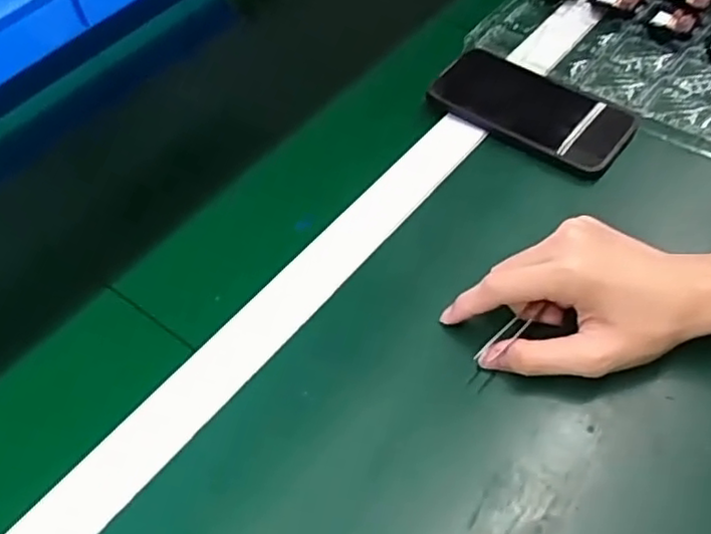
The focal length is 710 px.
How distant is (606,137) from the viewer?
56.1 cm

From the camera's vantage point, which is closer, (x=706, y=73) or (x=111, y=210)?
(x=706, y=73)

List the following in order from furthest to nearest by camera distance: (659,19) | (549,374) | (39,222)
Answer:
(39,222) → (659,19) → (549,374)

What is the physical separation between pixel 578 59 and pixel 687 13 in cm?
11.5

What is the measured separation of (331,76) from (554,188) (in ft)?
3.642

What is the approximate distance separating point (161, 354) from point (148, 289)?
54 millimetres

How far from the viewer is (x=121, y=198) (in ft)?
5.147

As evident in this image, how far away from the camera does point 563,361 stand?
42.4 cm

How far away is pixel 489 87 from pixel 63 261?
4.036ft

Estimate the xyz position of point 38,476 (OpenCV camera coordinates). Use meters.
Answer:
(-0.195, 0.129, 0.436)

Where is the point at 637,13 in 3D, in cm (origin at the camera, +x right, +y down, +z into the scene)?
(25.8, -23.2, 64.8)

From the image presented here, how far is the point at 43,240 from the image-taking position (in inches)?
58.55

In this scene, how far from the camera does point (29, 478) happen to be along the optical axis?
17.12 inches

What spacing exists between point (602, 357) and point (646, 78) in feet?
0.990

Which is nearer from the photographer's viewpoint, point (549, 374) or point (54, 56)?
point (549, 374)

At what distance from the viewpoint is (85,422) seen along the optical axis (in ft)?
1.531

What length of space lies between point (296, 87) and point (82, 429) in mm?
1219

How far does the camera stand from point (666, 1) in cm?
65.1

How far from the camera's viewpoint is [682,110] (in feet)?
1.904

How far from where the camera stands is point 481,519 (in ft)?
1.300

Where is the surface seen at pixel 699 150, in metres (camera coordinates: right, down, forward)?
(0.267, -0.091, 0.551)

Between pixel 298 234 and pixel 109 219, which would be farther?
pixel 109 219

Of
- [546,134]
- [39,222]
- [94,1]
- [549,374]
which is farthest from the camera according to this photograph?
[39,222]
